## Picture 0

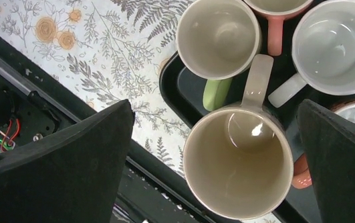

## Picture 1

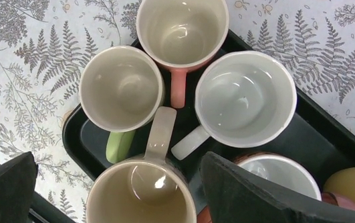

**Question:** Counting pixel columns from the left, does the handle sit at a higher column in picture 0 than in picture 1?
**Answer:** yes

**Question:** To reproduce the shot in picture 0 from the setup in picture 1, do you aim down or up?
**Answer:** down

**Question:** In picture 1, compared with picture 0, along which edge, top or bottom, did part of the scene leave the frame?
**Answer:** bottom

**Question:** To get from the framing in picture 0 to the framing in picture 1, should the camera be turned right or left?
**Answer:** right

